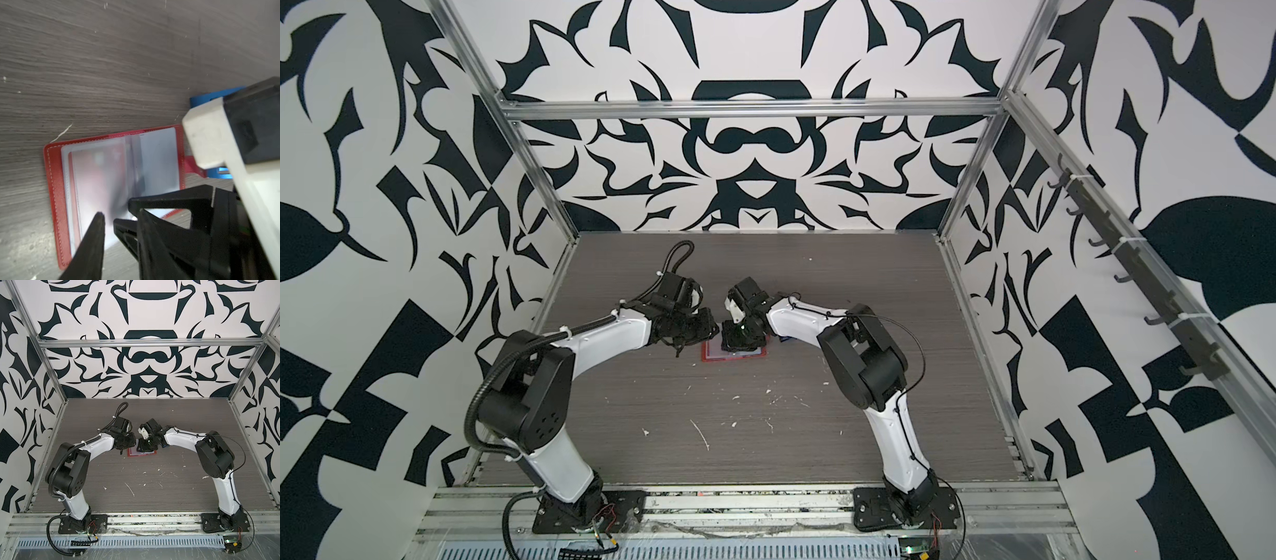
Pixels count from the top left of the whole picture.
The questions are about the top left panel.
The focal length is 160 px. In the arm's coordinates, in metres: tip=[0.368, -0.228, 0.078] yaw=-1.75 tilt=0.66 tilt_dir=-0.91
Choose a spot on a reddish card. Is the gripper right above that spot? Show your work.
Reddish card: pixel (98, 177)
Where the gripper would land: (85, 192)
Gap right in the image ≈ 0.012 m
Gap up in the image ≈ 0.011 m
Image right, in the arm's axes = (cos(yaw), sin(yaw)) = (cos(-1.75), sin(-1.75)) = (-0.178, -0.984)
Image up, in the arm's axes = (-sin(yaw), cos(yaw)) = (0.984, -0.178)
Move = gap right × image right + gap up × image up = 0.012 × (-0.178, -0.984) + 0.011 × (0.984, -0.178) = (0.009, -0.014) m
Goal = tip + move = (0.368, -0.228) + (0.009, -0.014) = (0.377, -0.242) m
Distance to move = √(0.009² + (-0.014)²) = 0.017 m
Lined up (within 0.02 m)? 0.017 < 0.02, so yes
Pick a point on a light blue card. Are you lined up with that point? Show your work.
Light blue card: pixel (157, 159)
Where the gripper would land: (85, 192)
Gap right in the image ≈ 0.086 m
Gap up in the image ≈ 0.024 m
Image right, in the arm's axes = (cos(yaw), sin(yaw)) = (cos(-1.75), sin(-1.75)) = (-0.178, -0.984)
Image up, in the arm's axes = (-sin(yaw), cos(yaw)) = (0.984, -0.178)
Move = gap right × image right + gap up × image up = 0.086 × (-0.178, -0.984) + 0.024 × (0.984, -0.178) = (0.008, -0.089) m
Goal = tip + move = (0.368, -0.228) + (0.008, -0.089) = (0.376, -0.317) m
Distance to move = √(0.008² + (-0.089)²) = 0.089 m
Lined up (within 0.02 m)? 0.089 ≥ 0.02, so no
